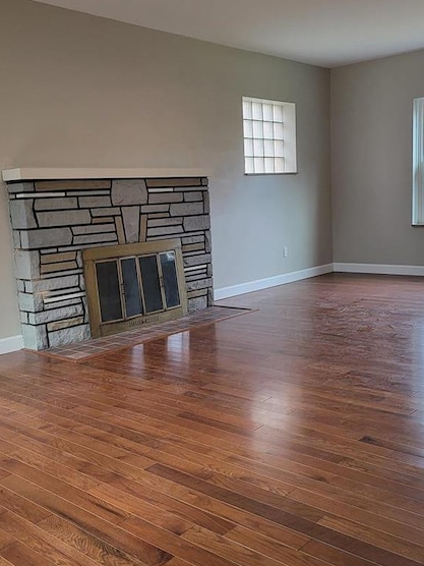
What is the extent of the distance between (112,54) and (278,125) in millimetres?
2779

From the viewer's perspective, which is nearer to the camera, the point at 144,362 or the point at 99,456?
the point at 99,456

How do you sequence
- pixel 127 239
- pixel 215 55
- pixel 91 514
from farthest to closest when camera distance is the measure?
pixel 215 55
pixel 127 239
pixel 91 514

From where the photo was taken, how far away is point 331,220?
26.3 ft

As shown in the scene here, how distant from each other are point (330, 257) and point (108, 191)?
421 centimetres

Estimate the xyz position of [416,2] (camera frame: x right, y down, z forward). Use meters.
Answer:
(1.73, -2.38, 4.91)

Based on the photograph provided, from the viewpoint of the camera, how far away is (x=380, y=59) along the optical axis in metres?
7.22

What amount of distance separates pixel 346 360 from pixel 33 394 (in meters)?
1.98

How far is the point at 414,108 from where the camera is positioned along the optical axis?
7036mm

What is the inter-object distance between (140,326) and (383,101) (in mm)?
4492

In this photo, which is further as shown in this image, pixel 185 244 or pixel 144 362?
pixel 185 244

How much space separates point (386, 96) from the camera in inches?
285

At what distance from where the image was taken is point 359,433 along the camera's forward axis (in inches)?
104

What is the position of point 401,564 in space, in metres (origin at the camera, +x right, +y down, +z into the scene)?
(0.55, 0.82, 1.72)

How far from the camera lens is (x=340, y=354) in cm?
392

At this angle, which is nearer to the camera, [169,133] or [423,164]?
[169,133]

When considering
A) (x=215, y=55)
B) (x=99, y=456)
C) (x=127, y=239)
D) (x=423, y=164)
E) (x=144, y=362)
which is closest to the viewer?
(x=99, y=456)

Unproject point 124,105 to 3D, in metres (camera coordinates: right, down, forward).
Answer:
(-0.79, -1.61, 5.11)

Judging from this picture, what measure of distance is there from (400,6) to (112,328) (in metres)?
3.71

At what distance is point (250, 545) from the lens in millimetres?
1827

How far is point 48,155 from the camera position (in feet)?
14.8

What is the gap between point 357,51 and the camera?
674 centimetres

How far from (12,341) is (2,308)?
27 cm
